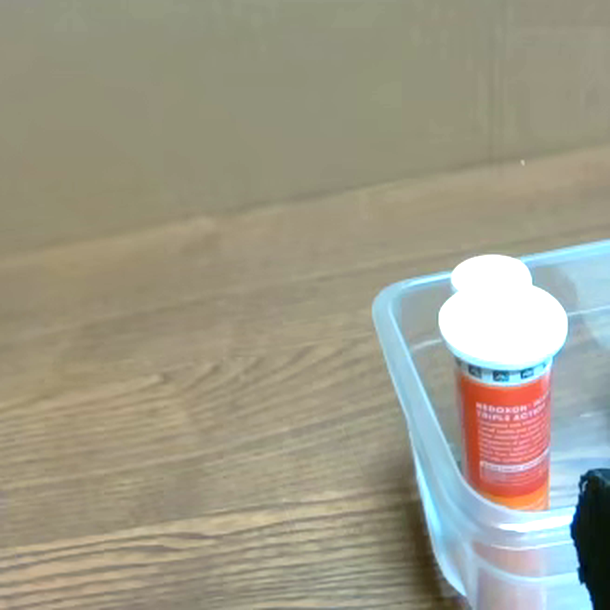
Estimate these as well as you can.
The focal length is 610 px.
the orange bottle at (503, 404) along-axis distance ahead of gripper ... 6.4 cm
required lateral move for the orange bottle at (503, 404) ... right
